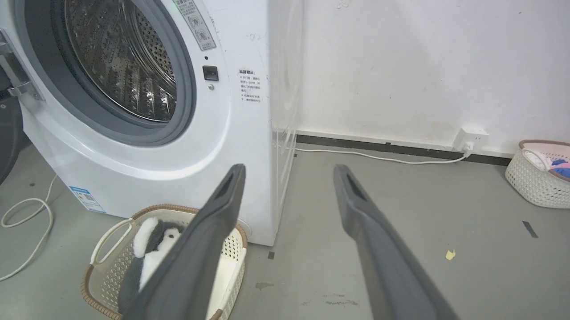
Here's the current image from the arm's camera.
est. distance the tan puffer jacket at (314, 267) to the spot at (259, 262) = Not in the image
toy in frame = Yes
